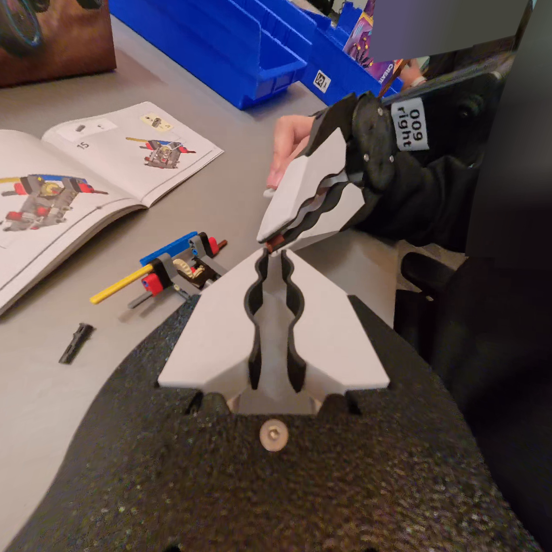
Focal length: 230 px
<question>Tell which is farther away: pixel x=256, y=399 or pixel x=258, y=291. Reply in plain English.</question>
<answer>Of pixel x=256, y=399 and pixel x=258, y=291, the one sitting further away is pixel x=256, y=399.</answer>
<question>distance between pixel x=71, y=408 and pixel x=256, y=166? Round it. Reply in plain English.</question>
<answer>Pixel x=71, y=408 and pixel x=256, y=166 sit about 0.29 m from each other.</answer>
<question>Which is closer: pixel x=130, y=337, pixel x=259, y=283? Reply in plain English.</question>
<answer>Pixel x=130, y=337 and pixel x=259, y=283 differ in depth, and the closer of them is pixel x=259, y=283.</answer>
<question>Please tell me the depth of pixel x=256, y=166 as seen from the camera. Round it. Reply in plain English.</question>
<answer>The range from the camera to pixel x=256, y=166 is 0.30 m.</answer>
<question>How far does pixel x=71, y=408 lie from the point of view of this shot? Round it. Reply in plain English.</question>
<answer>The camera sees pixel x=71, y=408 at a depth of 0.13 m.</answer>
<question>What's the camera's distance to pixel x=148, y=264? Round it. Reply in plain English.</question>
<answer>The scene depth at pixel x=148, y=264 is 0.16 m.</answer>
